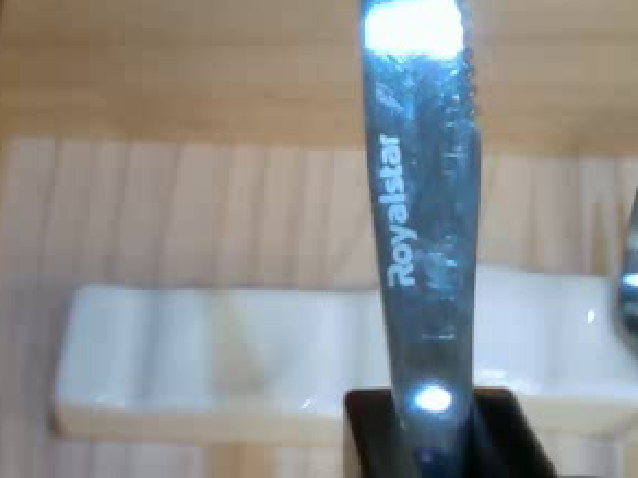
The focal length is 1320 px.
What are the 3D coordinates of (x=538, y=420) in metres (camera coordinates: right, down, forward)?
(0.061, 0.051, 0.378)

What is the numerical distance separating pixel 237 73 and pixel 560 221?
0.360ft

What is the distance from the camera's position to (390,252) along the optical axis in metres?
0.18

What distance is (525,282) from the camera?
0.39 m

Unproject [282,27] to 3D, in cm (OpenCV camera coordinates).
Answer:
(-1.0, -6.0, 37.6)

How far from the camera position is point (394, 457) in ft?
0.52

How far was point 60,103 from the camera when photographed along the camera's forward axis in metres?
0.42

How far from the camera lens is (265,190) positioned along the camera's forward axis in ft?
1.39

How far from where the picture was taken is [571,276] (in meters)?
0.39

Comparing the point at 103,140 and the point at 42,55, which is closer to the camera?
the point at 42,55

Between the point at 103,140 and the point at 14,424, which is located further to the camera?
the point at 103,140

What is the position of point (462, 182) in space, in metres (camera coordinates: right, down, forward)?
(0.019, -0.008, 0.179)

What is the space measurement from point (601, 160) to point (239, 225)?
0.12m

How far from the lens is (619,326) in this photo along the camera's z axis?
1.235 ft

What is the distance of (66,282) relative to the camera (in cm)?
41.2

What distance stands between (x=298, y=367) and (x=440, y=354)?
19.9 cm

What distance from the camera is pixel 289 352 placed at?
377 mm

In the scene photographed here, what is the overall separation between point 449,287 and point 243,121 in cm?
24.8

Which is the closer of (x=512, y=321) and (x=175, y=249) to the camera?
(x=512, y=321)

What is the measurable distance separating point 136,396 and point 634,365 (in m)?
0.14

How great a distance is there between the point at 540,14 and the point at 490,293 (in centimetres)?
8.0
